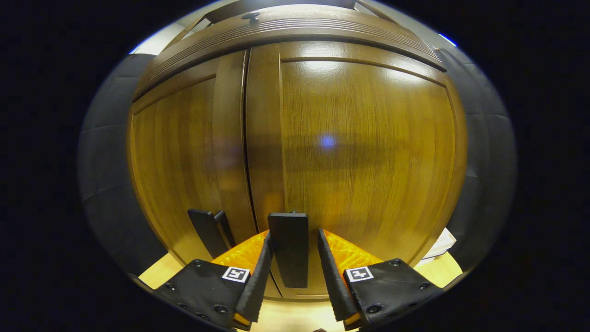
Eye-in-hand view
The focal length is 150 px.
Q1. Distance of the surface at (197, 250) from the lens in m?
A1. 0.166 metres

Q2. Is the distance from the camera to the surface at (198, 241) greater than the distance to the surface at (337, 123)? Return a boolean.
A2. True

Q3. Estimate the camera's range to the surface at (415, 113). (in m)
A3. 0.103 metres

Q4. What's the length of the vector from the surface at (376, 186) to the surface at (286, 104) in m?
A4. 0.119 metres

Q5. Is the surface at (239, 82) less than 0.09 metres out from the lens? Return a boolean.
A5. False

